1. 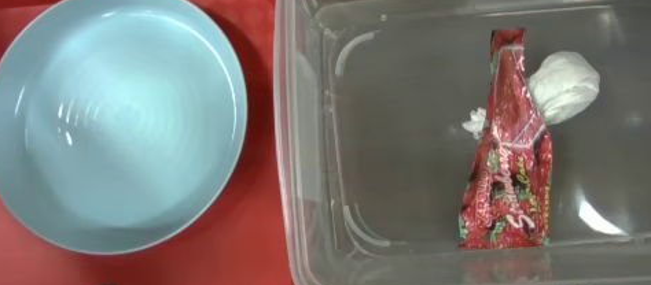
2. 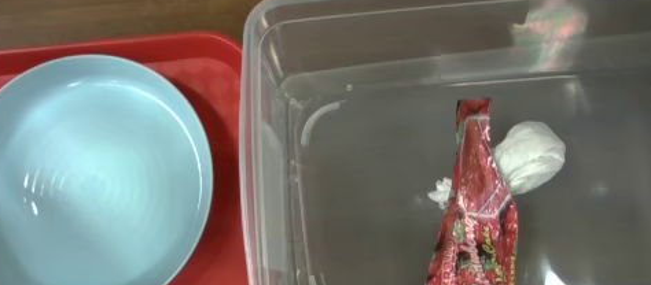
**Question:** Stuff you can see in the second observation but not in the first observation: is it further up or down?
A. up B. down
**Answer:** A.

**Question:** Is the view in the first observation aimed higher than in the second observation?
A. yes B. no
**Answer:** B.

